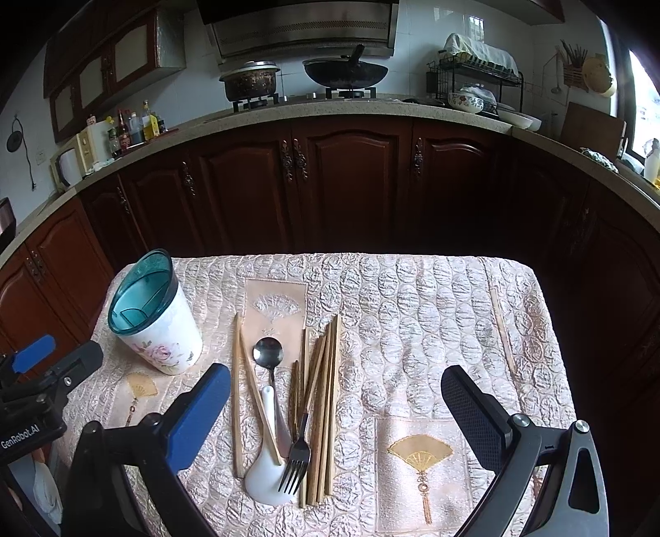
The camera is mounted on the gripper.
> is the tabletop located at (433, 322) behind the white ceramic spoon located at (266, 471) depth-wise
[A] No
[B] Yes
B
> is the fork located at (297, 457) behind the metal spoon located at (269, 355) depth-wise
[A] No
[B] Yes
A
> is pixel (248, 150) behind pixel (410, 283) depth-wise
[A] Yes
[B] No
A
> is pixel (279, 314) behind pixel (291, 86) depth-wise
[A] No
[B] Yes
A
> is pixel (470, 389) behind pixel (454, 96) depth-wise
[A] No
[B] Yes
A
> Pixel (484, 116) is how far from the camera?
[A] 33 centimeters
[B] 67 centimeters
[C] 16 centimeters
B
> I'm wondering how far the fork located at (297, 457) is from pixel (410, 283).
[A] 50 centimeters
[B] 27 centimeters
B
